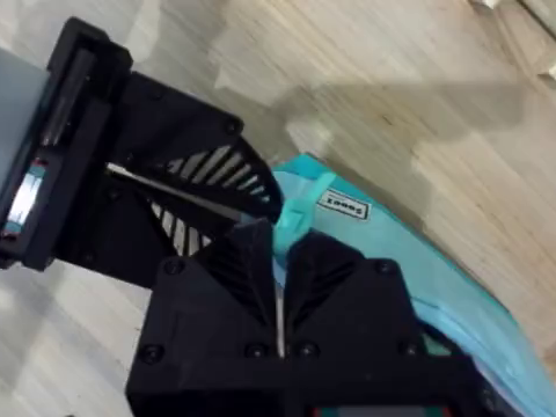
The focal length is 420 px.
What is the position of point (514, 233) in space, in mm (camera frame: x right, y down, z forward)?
(166, 17, 297)

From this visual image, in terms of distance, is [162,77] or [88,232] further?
[162,77]

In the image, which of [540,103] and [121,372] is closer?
[540,103]

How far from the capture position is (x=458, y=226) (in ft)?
0.986

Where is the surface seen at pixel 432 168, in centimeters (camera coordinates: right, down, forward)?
(10.8, -2.8, 29.6)

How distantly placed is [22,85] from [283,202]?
124 mm

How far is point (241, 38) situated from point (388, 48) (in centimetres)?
10.1

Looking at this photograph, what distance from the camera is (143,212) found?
0.186 meters

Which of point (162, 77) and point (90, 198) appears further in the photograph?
point (162, 77)

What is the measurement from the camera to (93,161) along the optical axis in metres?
0.171

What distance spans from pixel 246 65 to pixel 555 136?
0.706ft

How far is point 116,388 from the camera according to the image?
35.2 centimetres

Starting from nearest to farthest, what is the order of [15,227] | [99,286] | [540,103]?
[15,227], [540,103], [99,286]

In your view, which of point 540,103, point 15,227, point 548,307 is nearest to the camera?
point 15,227

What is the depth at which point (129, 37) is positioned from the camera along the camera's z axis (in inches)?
11.93

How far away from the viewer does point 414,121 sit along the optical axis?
11.49 inches

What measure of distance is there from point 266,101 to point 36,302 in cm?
24.9

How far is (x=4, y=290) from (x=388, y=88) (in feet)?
1.121

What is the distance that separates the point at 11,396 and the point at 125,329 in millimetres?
127

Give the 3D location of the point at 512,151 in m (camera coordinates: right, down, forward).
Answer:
(0.160, -0.039, 0.288)

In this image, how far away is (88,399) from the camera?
357 millimetres

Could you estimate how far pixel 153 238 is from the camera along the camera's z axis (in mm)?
188

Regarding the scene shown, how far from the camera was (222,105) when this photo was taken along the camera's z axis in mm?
304
